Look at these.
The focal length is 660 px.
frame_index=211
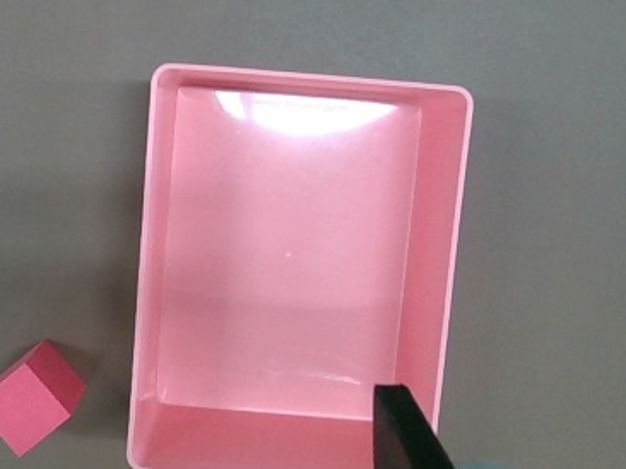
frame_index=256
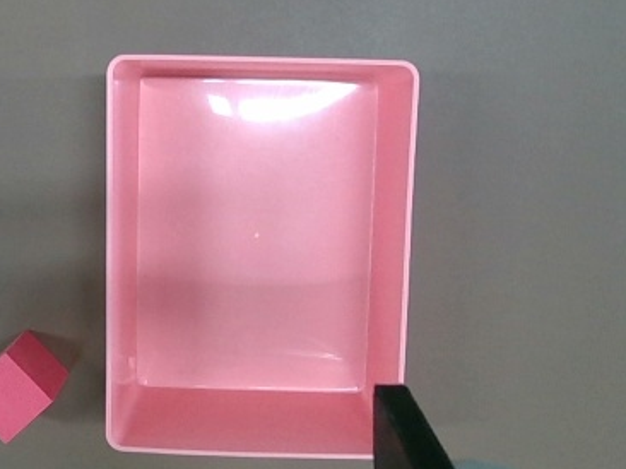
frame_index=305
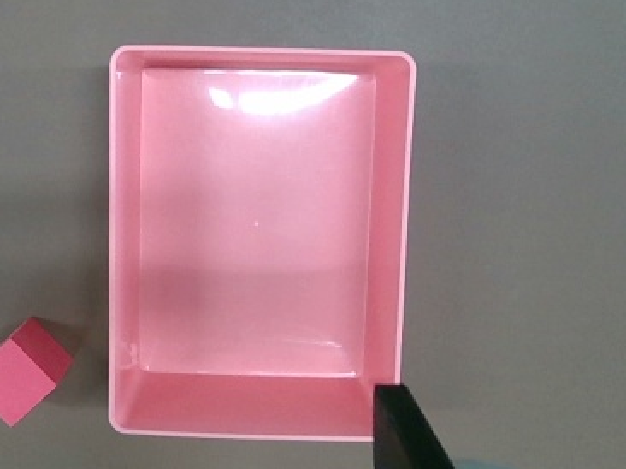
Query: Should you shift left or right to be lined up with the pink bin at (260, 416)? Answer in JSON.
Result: {"estimate": "right"}
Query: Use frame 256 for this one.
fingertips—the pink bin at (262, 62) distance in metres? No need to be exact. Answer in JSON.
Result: {"estimate_m": 0.37}
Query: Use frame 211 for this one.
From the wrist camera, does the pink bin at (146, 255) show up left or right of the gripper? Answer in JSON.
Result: {"estimate": "left"}
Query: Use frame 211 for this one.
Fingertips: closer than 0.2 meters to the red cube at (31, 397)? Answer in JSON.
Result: {"estimate": false}
